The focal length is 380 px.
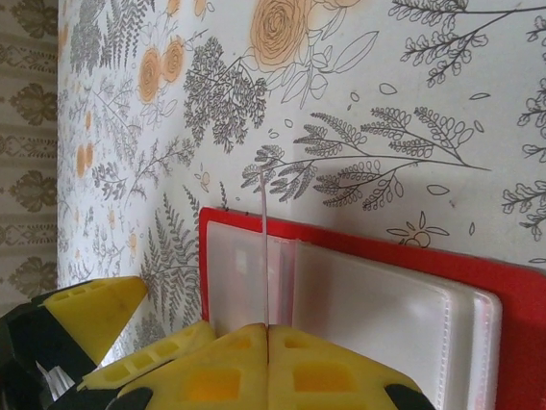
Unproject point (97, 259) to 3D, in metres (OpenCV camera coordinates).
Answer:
(-0.182, 0.056, 0.384)

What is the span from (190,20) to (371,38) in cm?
14.1

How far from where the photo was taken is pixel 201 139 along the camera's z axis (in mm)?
216

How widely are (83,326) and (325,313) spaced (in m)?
0.19

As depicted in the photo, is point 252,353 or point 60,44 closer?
point 252,353

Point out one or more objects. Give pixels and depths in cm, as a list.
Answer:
- card [265, 250]: 14.2 cm

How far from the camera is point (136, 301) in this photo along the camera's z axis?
267 millimetres

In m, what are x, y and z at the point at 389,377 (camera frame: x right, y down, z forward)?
(0.021, 0.030, 0.066)

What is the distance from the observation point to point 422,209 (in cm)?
11.4

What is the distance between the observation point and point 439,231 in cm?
11.0

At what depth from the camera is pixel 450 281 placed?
0.10 meters

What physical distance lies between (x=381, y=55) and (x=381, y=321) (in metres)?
0.09

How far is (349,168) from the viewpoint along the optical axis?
0.443 ft

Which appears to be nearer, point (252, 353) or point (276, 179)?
point (252, 353)

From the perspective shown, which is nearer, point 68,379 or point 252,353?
point 252,353

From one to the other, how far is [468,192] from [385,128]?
0.03 m

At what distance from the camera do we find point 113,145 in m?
0.34

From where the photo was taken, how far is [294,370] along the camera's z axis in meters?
0.07
